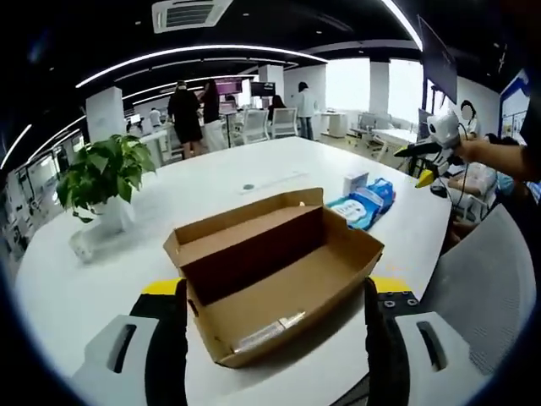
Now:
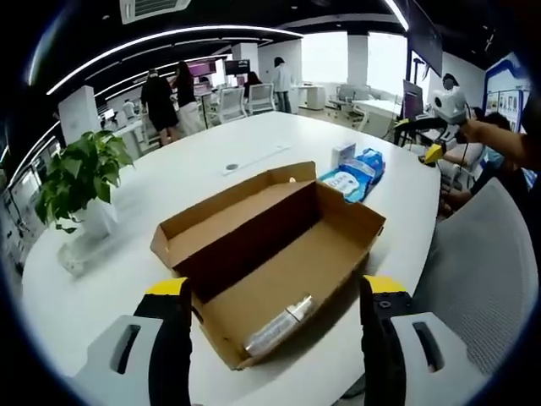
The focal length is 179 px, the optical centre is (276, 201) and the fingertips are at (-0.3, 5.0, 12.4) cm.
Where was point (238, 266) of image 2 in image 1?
[241, 277]
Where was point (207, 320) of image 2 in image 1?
[203, 317]
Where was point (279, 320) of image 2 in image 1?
[269, 328]
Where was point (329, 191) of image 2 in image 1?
[333, 217]
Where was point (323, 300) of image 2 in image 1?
[310, 314]
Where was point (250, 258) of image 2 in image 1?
[254, 271]
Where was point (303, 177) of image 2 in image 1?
[312, 202]
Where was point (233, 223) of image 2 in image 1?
[242, 237]
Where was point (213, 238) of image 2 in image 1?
[221, 247]
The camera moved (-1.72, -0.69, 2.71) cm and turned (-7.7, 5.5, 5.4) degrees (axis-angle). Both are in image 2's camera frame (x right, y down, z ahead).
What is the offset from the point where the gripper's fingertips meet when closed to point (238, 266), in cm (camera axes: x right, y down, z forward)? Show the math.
In image 1: (241, 277)
Lens distortion: too large to triangulate
Estimated depth ≈ 28.1 cm
Right of the camera ≈ -6.4 cm
Down from the camera ≈ 10.8 cm
Offset = (right, down, depth) − fingertips = (-6.4, 10.8, 28.1) − (-0.3, 5.0, 12.4) = (-6.1, 5.8, 15.7) cm
Between the fingers? no
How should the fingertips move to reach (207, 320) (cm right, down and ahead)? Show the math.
In image 1: (203, 317)
Lens distortion: too large to triangulate
Estimated depth ≈ 18.0 cm
Right of the camera ≈ -8.9 cm
Down from the camera ≈ 15.1 cm
Offset = (right, down, depth) − fingertips = (-8.9, 15.1, 18.0) − (-0.3, 5.0, 12.4) = (-8.6, 10.1, 5.6) cm
Between the fingers? no
